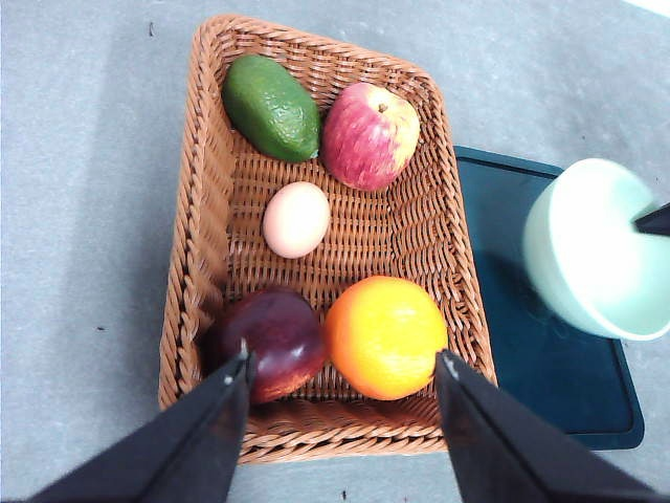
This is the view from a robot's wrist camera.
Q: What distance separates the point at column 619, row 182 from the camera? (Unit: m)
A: It's about 0.386 meters away.
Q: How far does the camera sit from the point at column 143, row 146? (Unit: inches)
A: The camera is 13.7 inches from the point at column 143, row 146.
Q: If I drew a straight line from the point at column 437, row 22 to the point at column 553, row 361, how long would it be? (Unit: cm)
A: Approximately 38.3 centimeters.
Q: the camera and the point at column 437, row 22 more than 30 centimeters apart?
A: Yes.
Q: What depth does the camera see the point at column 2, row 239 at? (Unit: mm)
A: It's roughly 290 millimeters from the lens.
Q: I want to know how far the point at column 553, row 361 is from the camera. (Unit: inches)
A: 15.7 inches or so.
